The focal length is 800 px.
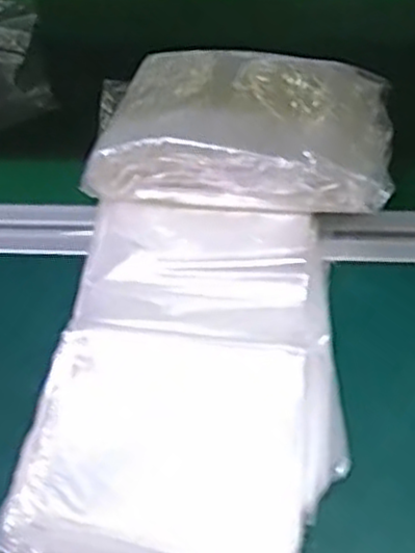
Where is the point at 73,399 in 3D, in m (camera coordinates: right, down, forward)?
(-0.065, 0.059, 0.398)

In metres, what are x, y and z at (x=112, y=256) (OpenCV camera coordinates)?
(-0.053, -0.012, 0.452)

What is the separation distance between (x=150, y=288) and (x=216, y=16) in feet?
0.830

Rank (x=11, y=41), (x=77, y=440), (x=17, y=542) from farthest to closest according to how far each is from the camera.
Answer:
(x=11, y=41)
(x=77, y=440)
(x=17, y=542)

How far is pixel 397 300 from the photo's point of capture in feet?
1.420

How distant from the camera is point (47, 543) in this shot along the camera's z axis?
348 millimetres

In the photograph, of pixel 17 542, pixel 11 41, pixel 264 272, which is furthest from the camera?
pixel 11 41

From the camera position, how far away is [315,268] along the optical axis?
17.39 inches

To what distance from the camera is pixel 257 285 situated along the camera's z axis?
43.3 centimetres

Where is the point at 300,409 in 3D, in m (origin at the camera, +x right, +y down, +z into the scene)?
(0.044, 0.063, 0.388)

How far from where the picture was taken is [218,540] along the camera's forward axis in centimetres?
35.3

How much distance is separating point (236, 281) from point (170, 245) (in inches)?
1.81

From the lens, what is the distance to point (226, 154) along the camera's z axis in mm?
446

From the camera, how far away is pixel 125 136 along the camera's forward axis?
46.6 centimetres

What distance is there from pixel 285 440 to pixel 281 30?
0.369 metres

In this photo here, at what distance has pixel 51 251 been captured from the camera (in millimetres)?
488

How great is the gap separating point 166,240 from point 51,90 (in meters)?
0.166

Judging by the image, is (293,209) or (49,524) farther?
(293,209)

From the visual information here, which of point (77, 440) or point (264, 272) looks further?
point (264, 272)

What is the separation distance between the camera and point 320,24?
641 millimetres

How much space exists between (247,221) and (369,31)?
0.967ft

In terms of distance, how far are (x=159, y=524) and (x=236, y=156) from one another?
0.199 metres

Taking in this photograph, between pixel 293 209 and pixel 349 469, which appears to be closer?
pixel 349 469
